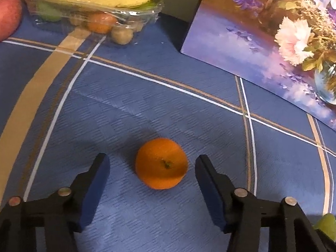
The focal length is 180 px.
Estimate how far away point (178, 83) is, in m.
0.20
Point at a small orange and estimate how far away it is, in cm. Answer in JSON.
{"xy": [160, 163], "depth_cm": 11.8}
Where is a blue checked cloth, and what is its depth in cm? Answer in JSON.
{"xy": [148, 92], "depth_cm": 17.9}
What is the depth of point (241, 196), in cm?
6.8
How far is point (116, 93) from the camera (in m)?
0.17
